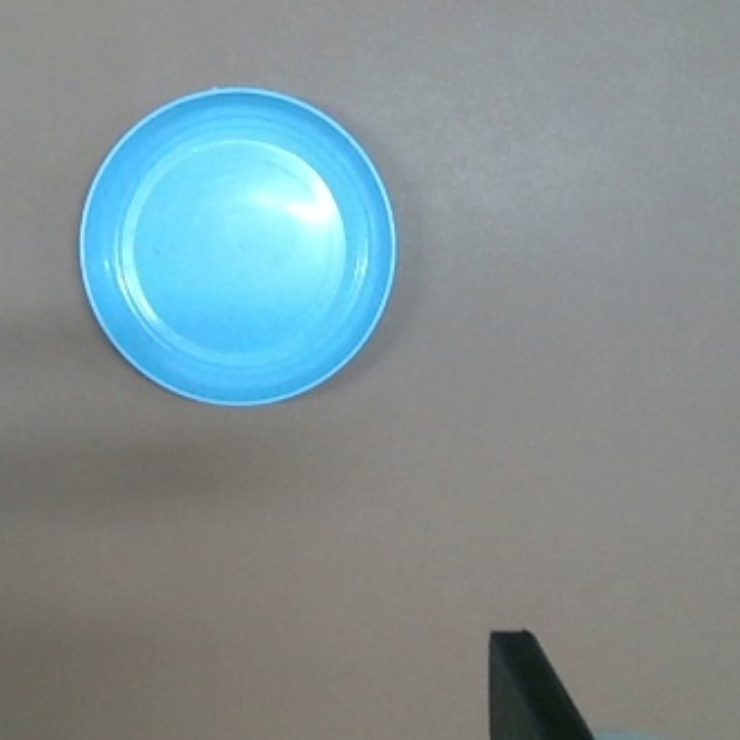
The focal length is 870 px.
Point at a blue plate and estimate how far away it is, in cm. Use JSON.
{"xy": [235, 232], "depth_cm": 55.1}
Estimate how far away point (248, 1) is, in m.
0.538
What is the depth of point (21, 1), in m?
0.541
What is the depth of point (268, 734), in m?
0.598
